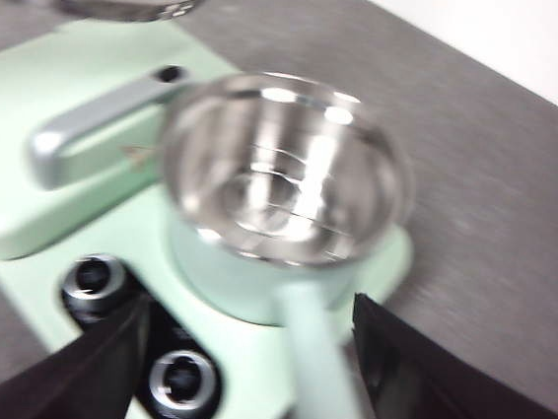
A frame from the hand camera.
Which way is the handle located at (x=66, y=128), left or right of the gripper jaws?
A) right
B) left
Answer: B) left
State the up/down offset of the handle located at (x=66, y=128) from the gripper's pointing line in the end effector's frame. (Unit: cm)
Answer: Up by 1.4 centimeters
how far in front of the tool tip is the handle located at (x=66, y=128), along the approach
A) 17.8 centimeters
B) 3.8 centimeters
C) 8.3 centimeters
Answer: A) 17.8 centimeters
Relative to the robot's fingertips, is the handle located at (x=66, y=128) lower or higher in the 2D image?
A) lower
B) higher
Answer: B) higher
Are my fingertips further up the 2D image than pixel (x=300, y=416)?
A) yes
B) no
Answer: A) yes
